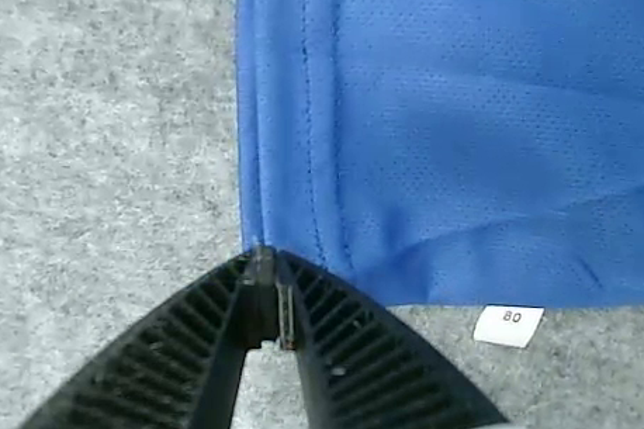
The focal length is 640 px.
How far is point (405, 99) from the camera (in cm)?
14.3
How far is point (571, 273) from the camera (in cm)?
15.7
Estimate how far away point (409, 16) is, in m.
0.141
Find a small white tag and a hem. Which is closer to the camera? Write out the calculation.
Small white tag: at (511, 324), depth ≈ 16.5 cm
Hem: at (288, 106), depth ≈ 14.3 cm
Depths: 14.3 < 16.5
Answer: hem
